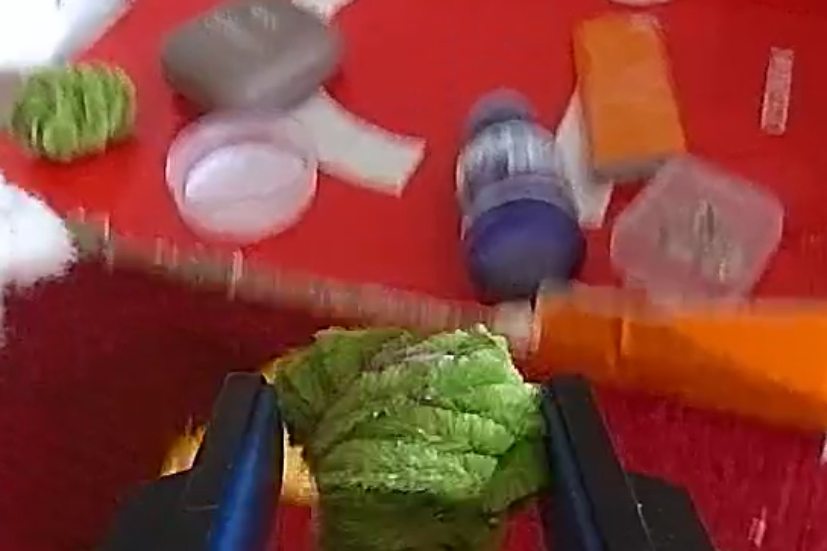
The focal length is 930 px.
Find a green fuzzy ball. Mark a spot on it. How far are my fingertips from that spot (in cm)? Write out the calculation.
Where the fingertips would meet: pixel (411, 460), depth ≈ 12.9 cm
Green fuzzy ball: pixel (416, 465), depth ≈ 9.9 cm
Ahead = object depth - fingertip depth = 9.9 - 12.9 = -3.0 cm
Right of the fingertips ≈ 0.0 cm
Down from the fingertips ≈ -0.8 cm
Total distance = √(ahead² + right² + down²) = √((-3.0)² + 0.0² + (-0.8)²) = 3.1 cm
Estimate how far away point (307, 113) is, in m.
0.277
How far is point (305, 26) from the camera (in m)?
0.278
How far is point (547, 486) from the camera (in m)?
0.106
